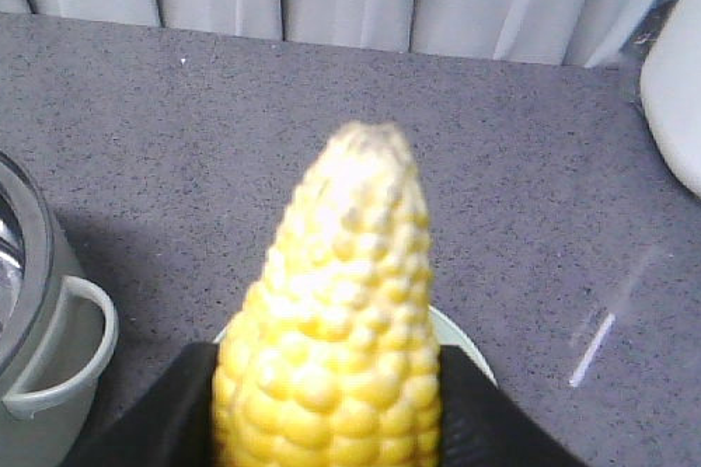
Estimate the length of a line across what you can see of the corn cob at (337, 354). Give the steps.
Real size: about 3.3 cm
Opposite edges: (221, 349), (436, 359)
Size in pixels = sqrt((436 - 221)^2 + (359 - 349)^2) = 215 px
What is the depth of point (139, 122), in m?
0.62
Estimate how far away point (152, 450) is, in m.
0.08
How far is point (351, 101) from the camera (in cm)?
64.8
